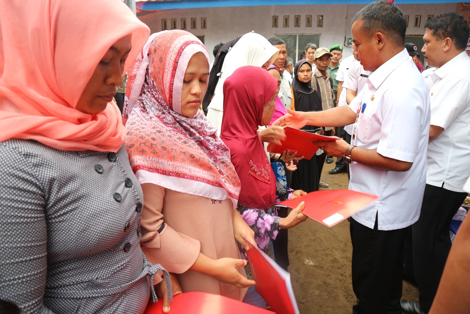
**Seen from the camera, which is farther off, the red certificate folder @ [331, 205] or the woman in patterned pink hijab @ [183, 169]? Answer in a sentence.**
For the red certificate folder @ [331, 205] versus the woman in patterned pink hijab @ [183, 169], the deeper object is the red certificate folder.

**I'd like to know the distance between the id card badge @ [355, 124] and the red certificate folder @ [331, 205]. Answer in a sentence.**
The actual distance between the id card badge @ [355, 124] and the red certificate folder @ [331, 205] is close to 0.45 metres.

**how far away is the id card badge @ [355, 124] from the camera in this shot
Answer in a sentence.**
The camera is separated from the id card badge @ [355, 124] by 1.75 metres.

